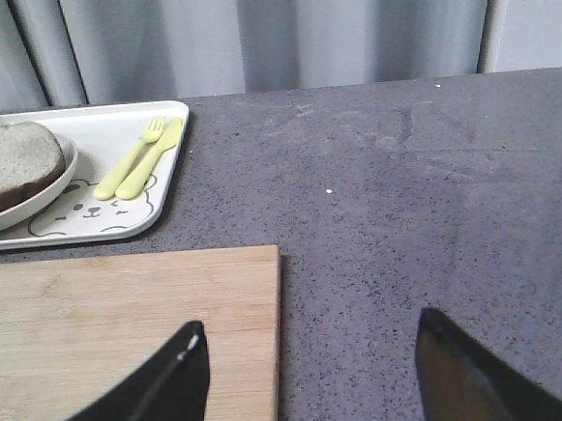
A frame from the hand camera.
From the end effector fingertips to the bread it is 444 mm.
